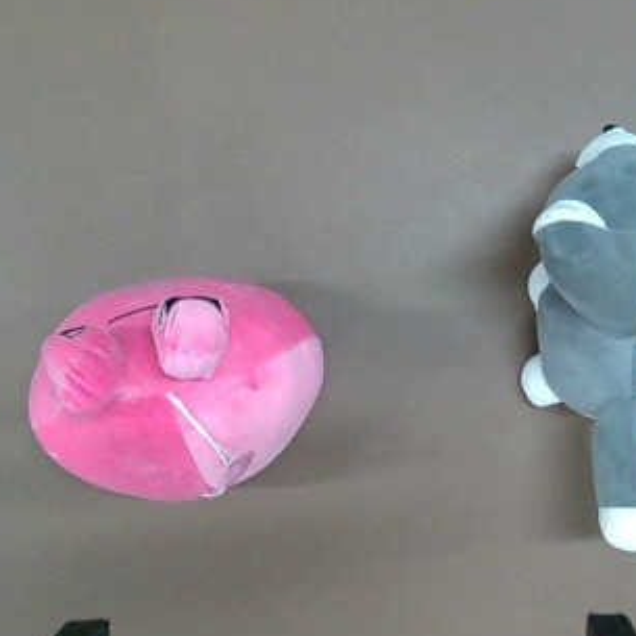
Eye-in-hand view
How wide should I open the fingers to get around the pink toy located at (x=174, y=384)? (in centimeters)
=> Best guess: 17.9 cm.
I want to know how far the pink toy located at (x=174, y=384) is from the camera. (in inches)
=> The camera is 18.0 in from the pink toy located at (x=174, y=384).
